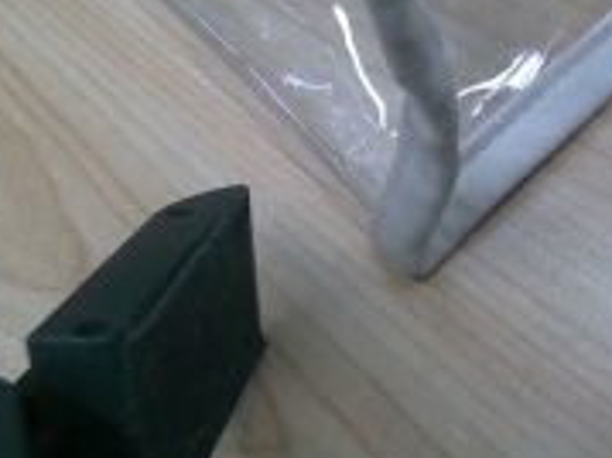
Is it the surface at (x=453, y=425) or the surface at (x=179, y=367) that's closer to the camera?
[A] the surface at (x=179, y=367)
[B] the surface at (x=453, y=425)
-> A
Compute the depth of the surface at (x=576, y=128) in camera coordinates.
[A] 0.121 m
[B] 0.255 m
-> A
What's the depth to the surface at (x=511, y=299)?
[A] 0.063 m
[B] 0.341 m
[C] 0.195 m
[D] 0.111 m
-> D
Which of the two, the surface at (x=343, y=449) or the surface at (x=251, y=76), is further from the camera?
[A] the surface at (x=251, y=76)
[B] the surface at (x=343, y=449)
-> A
